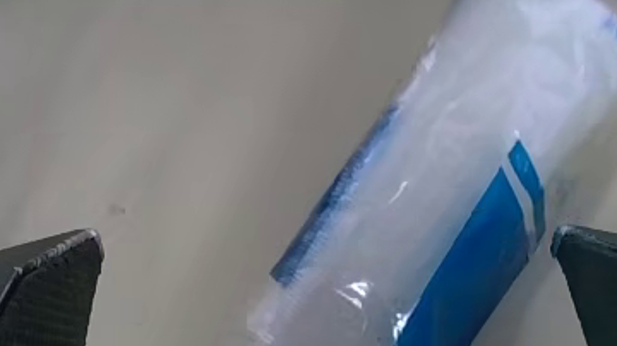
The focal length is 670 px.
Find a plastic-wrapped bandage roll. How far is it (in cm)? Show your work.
Location: (458, 268)
Endpoints: (362, 144), (533, 251)
Apparent size = √((533 - 362)² + (251 - 144)²) = 202 px
Actual size ≈ 3.8 cm
Depth = focal length · actual size / apparent size = 670 · 3.8 / 202 = 12.6 cm
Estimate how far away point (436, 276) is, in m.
0.119
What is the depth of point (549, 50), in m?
0.124
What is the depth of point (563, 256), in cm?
9.9
